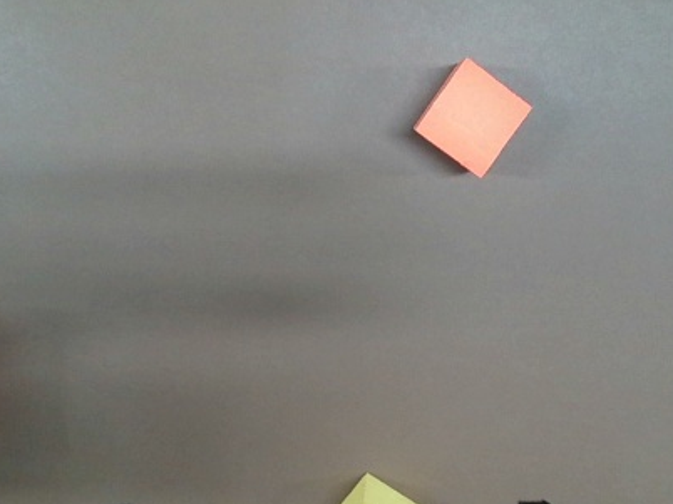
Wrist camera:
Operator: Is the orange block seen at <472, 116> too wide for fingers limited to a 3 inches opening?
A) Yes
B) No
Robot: B)
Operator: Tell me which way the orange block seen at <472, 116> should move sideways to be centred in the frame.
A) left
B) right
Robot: A)
